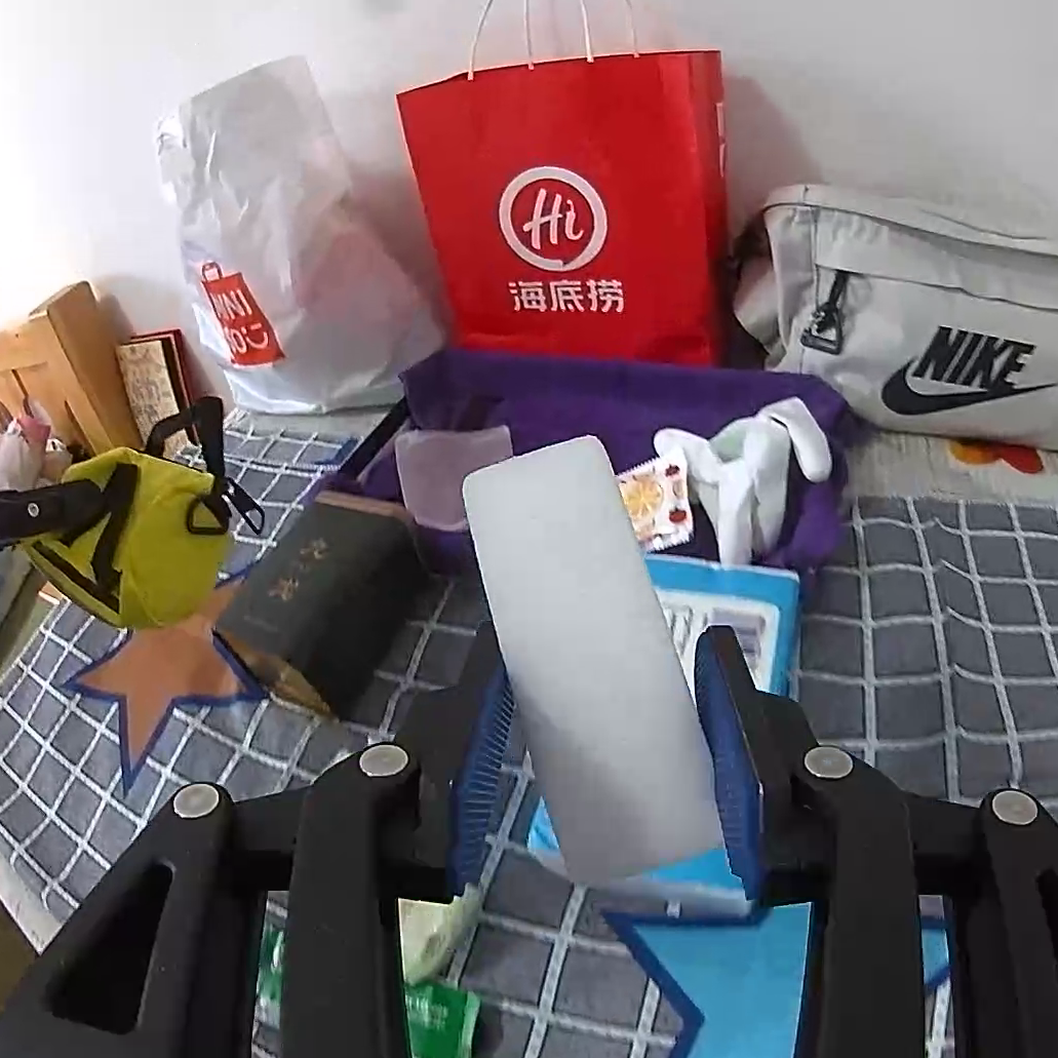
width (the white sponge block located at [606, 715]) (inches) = 1.1
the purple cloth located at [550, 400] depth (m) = 0.524
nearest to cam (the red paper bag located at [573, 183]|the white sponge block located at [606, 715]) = white sponge block
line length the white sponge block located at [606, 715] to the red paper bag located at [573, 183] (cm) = 41.2
